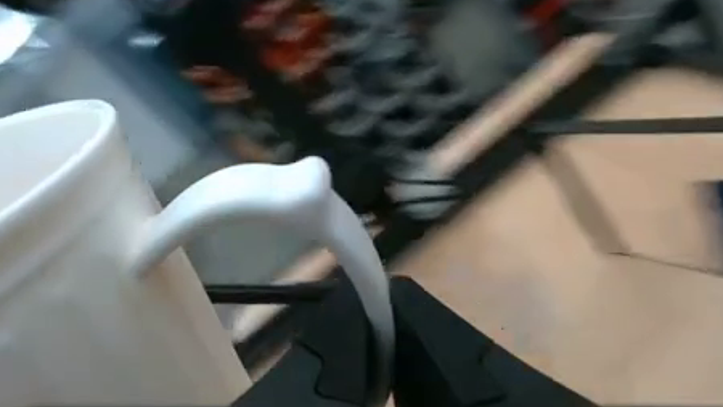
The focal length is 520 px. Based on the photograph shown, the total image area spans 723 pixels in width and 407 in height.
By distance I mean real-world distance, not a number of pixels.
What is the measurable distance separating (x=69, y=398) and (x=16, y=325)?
16mm

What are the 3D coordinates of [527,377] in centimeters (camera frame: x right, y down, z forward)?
(2.0, 2.2, 6.6)

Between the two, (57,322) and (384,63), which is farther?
(384,63)

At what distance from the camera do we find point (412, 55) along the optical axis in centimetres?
217.7

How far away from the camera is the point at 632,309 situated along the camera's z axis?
381 millimetres

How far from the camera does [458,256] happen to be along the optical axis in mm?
629

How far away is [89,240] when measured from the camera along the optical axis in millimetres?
83

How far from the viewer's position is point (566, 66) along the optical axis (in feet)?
2.427

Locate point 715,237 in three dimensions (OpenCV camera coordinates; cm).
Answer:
(28.0, 2.7, 43.1)

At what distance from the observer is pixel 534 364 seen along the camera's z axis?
1.484 feet

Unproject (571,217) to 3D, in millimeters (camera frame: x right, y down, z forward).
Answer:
(215, 15, 553)

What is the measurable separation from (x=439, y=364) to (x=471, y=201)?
63.6cm

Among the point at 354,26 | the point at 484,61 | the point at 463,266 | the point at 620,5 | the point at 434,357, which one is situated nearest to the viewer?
the point at 434,357

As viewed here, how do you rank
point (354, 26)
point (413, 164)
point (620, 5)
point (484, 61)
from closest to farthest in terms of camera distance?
point (413, 164) < point (354, 26) < point (620, 5) < point (484, 61)

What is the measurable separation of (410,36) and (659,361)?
1997mm

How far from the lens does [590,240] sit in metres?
0.512

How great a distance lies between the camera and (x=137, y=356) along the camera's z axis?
91mm

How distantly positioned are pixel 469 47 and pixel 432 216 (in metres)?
2.790

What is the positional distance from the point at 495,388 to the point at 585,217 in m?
0.521

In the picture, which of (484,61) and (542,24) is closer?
(542,24)

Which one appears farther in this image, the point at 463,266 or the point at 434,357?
the point at 463,266

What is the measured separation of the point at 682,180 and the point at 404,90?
1.797 m

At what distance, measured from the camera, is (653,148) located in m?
0.545
